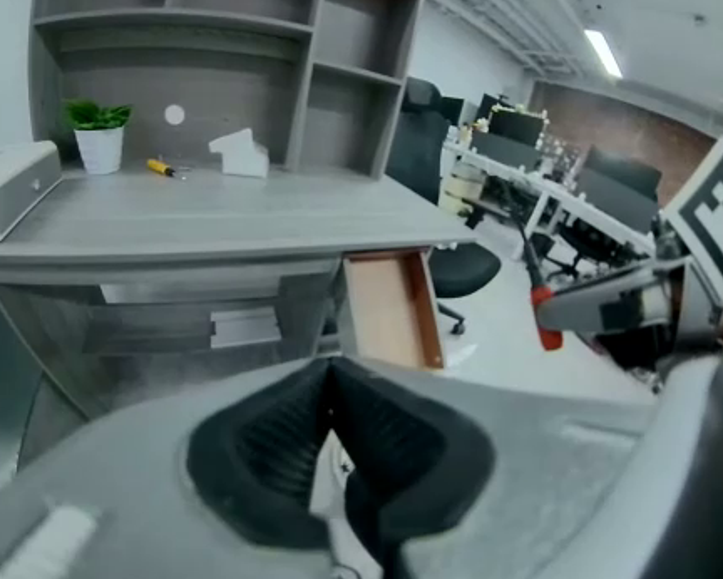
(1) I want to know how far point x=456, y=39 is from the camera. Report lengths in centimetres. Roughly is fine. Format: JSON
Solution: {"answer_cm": 261}
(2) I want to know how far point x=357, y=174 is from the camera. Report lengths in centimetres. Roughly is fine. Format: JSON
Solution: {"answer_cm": 69}
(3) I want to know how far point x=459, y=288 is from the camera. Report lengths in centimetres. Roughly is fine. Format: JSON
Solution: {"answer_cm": 92}
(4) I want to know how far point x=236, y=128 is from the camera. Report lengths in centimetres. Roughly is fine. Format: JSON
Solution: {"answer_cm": 51}
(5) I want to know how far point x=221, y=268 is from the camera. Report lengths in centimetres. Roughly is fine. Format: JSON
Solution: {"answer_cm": 34}
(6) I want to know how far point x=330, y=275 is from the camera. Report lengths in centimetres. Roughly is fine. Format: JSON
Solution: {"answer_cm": 47}
